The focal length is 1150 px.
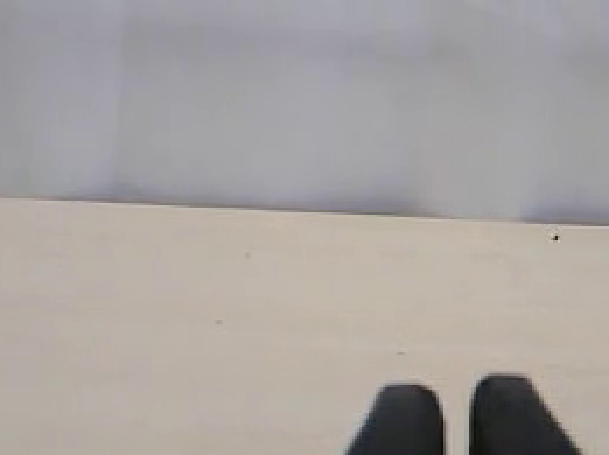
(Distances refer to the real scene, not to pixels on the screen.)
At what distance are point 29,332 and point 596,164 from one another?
34.0 cm

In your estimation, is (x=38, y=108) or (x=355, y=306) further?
(x=38, y=108)

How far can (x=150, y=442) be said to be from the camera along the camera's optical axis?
49.9 centimetres

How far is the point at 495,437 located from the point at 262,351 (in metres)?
0.47

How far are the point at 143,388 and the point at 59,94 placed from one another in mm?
227

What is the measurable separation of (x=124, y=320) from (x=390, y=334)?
0.13 meters

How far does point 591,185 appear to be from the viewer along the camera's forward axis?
2.266 ft

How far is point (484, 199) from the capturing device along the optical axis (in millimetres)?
699

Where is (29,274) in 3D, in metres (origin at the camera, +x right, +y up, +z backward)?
(-0.144, -0.024, -0.627)

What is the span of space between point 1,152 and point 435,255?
0.27m

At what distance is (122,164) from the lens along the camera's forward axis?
27.64 inches

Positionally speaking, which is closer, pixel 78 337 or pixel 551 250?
pixel 78 337

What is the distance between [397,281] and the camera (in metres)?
0.63

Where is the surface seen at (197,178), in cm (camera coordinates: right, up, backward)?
(-6.4, 3.0, -70.4)

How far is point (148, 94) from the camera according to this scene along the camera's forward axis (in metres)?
0.68

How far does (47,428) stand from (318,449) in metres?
0.12

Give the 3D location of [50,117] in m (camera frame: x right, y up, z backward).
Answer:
(-0.149, 0.065, -0.694)

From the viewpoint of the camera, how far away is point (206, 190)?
2.318 feet

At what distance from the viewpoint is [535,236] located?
685 mm

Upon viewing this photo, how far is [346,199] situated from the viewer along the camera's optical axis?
704mm
